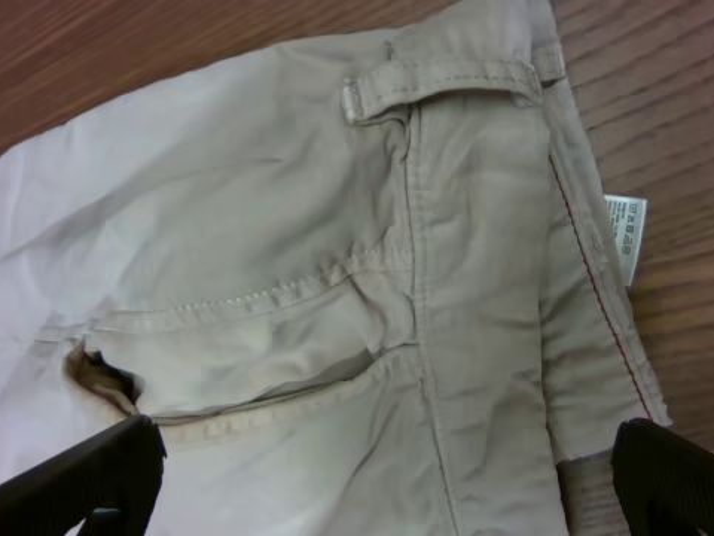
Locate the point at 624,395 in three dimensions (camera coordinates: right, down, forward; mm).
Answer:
(106, 51, 185)

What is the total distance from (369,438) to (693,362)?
5.43 inches

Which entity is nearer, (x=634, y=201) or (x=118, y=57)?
(x=634, y=201)

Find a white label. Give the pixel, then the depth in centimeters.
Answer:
(624,231), 19.2 centimeters

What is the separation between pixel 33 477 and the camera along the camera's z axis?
0.229ft

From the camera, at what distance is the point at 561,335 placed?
191 mm

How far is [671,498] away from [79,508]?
92 millimetres

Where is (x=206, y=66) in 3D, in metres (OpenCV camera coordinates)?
(-0.078, -0.105, 0.256)

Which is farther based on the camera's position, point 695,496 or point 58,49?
point 58,49

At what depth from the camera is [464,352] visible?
0.194 meters

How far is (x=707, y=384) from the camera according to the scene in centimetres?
18.6

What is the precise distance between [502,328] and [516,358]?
1.3 cm

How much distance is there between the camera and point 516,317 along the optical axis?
0.623ft

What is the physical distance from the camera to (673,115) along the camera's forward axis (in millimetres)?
183

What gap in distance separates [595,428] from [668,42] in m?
0.157

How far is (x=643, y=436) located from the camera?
0.269ft

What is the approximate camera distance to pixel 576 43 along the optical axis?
19.3 cm

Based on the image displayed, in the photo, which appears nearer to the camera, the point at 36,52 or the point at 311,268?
the point at 311,268
